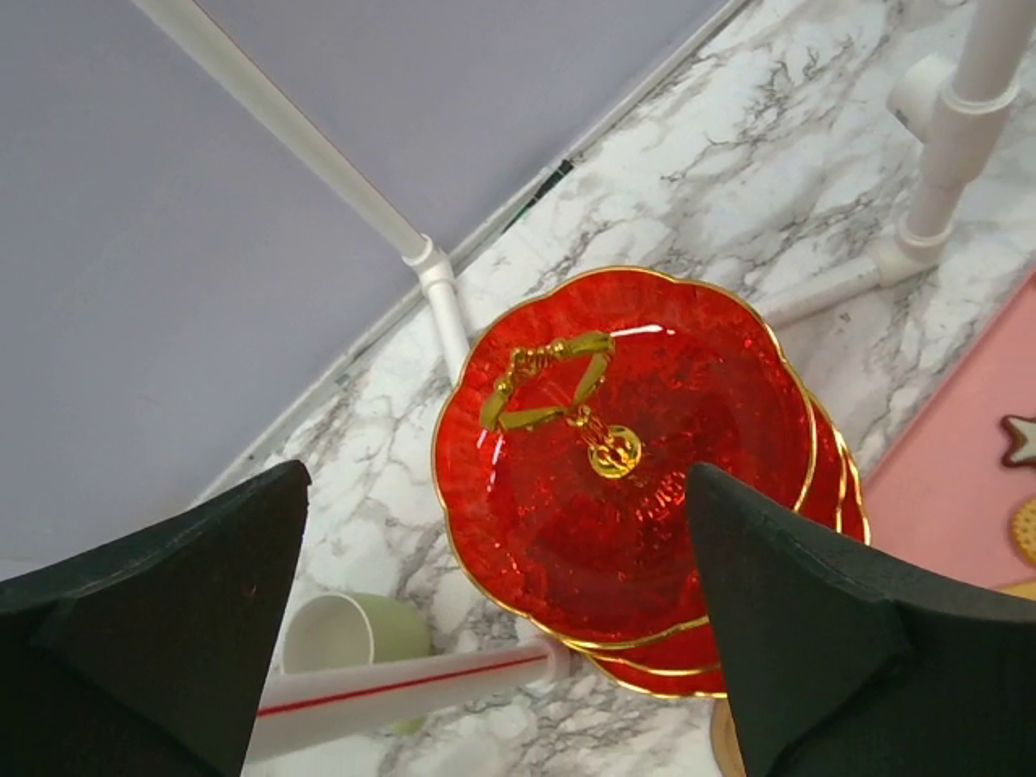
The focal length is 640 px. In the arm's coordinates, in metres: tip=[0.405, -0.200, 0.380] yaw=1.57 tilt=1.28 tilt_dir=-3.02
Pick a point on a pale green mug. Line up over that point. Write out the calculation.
Pale green mug: at (348, 632)
Going straight down, the gripper lands at: (625, 553)
Offset right in the picture ~ -0.259 m
Offset up in the picture ~ -0.024 m
Picture right, in the arm's axes = (cos(yaw), sin(yaw)) = (cos(1.57), sin(1.57)) = (0.001, 1.000)
Picture up, in the arm's axes = (-sin(yaw), cos(yaw)) = (-1.000, 0.001)
Move = offset right * picture right + offset up * picture up = -0.259 * (0.001, 1.000) + (-0.024) * (-1.000, 0.001) = (0.024, -0.259) m
Goal = tip + move = (0.405, -0.200) + (0.024, -0.259) = (0.429, -0.459) m
Length of the move = sqrt(0.024**2 + (-0.259)**2) = 0.260 m
Already lined up (within 0.02 m)? 0.260 >= 0.02, so no
